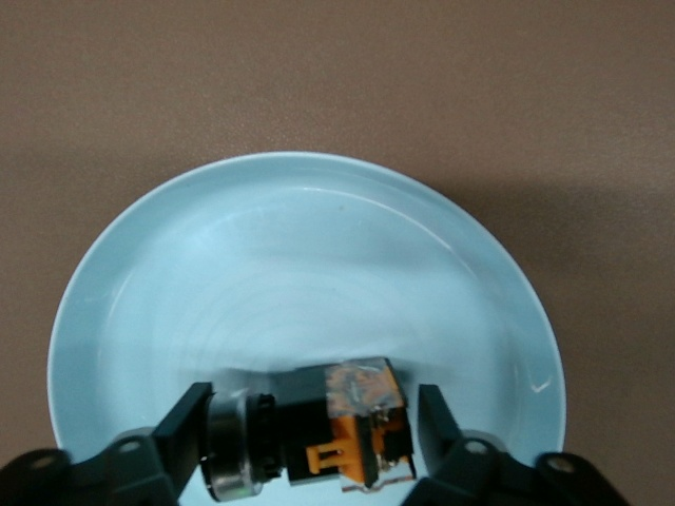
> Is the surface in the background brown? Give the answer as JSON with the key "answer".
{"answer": "yes"}
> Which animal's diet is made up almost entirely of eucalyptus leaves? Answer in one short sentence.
The koala eats almost nothing but eucalyptus leaves.
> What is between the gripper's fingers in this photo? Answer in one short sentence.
A black and orange component with a silvery round end is between the gripper's fingers.
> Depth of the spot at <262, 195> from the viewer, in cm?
14.2
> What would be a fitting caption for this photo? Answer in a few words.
Gripper with component above pale blue plate
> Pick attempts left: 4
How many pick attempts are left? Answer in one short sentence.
There are 4 pick attempts left.
